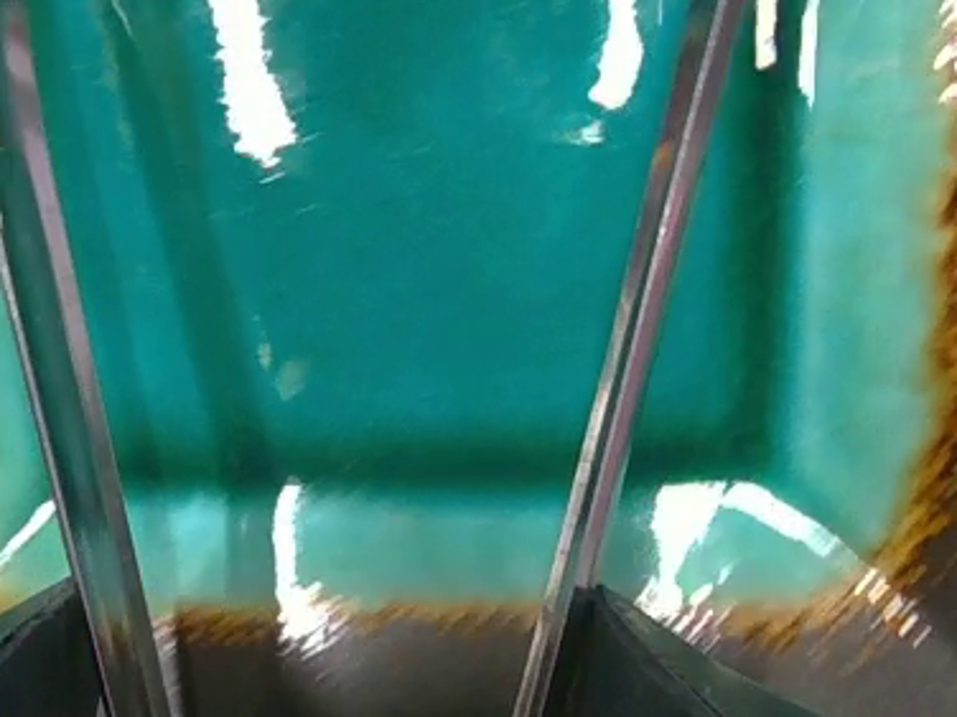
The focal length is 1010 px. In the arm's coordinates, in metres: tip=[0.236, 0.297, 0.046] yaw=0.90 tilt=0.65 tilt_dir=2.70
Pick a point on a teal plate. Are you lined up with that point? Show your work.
Teal plate: pixel (355, 108)
Where the gripper would land if it went straight down: (354, 561)
Offset right in the picture: about 0.000 m
Offset up in the picture: about 0.072 m
Picture right, in the arm's axes = (cos(yaw), sin(yaw)) = (cos(0.90), sin(0.90)) = (0.622, 0.783)
Picture up, in the arm's axes = (-sin(yaw), cos(yaw)) = (-0.783, 0.622)
Move = offset right * picture right + offset up * picture up = 0.000 * (0.622, 0.783) + 0.072 * (-0.783, 0.622) = (-0.056, 0.045) m
Target = tip + move = (0.236, 0.297) + (-0.056, 0.045) = (0.180, 0.342) m
Length of the move = sqrt((-0.056)^2 + 0.045^2) = 0.072 m
Lined up (within 0.02 m)? 0.072 >= 0.02, so no
